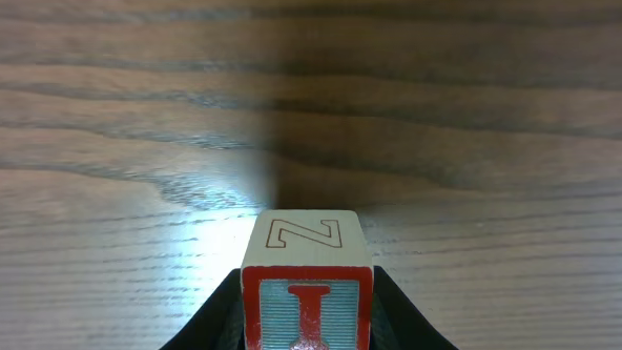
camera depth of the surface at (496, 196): 0.12 metres
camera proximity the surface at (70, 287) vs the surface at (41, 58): the surface at (41, 58)
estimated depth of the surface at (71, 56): 0.11 metres
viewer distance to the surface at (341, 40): 0.10 metres
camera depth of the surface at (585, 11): 0.10 metres
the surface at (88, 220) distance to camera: 0.12 metres
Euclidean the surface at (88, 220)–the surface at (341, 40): 0.11 metres
